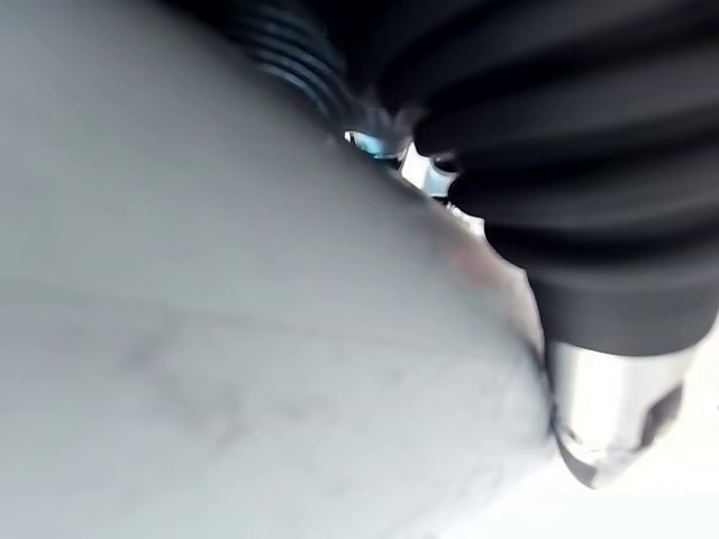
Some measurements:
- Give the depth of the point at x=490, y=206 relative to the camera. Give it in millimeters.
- Maybe 61 millimeters.
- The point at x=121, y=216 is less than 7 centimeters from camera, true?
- yes
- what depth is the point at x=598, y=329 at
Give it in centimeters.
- 6.7 centimeters from the camera.
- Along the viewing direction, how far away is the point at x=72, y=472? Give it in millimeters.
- I'd estimate 37 millimeters.
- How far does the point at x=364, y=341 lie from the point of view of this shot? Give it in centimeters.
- Somewhere near 5.6 centimeters.
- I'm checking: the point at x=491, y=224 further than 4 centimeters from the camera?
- yes
